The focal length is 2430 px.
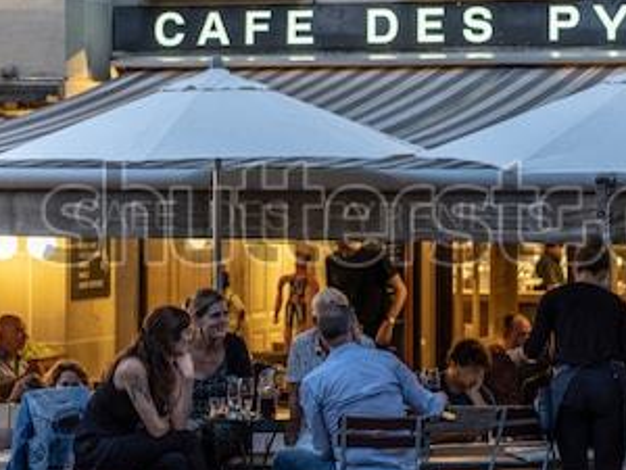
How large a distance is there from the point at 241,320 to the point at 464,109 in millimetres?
3048

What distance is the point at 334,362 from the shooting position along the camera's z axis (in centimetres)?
1160

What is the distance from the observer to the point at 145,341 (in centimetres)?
1172

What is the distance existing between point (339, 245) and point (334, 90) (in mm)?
1745

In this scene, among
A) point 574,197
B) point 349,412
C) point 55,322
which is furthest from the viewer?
point 55,322

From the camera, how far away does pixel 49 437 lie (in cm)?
1218

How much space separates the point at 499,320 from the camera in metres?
18.5

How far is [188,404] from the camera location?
11.9 m

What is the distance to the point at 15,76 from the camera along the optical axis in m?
18.0

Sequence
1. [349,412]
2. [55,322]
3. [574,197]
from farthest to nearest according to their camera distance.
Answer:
[55,322], [574,197], [349,412]

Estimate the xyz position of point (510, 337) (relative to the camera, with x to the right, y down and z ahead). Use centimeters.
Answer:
(135, 70, 1653)

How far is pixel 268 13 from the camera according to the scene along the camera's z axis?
715 inches

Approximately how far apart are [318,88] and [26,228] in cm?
384

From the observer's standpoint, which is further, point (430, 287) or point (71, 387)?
point (430, 287)

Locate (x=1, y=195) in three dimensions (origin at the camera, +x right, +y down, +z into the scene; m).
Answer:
(-1.82, -0.23, 14.23)

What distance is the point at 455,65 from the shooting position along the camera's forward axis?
1774 centimetres

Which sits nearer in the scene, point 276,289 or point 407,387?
point 407,387

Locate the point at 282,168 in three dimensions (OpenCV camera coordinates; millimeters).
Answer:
(-172, -380, 13816)

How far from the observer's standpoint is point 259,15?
59.6 feet

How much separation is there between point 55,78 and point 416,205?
4.89 m

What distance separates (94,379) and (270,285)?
160 cm

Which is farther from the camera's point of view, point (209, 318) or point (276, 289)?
point (276, 289)

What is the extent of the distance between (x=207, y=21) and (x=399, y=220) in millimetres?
4759
